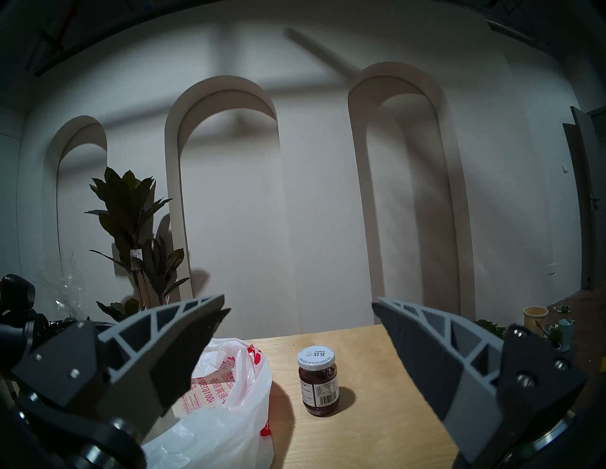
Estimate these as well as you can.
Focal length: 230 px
what depth is the jar at (x=317, y=383) at
approx. 1.0 ft
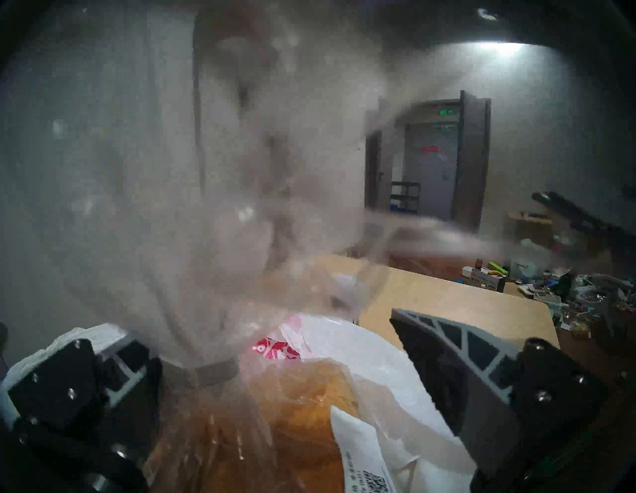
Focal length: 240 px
what depth is the spot at pixel (x=461, y=289) at
approx. 1.7 ft
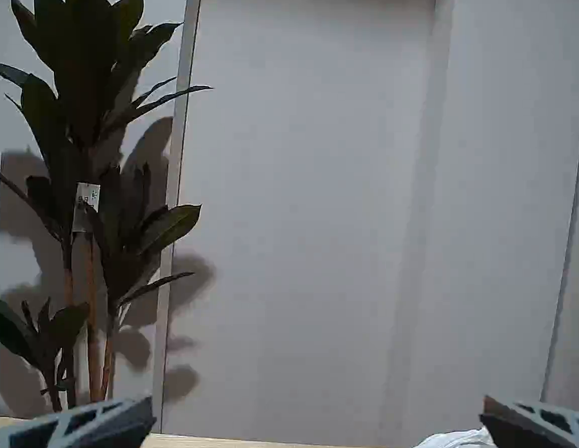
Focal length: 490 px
what depth is the spot at pixel (x=234, y=151) at
approx. 5.4 ft
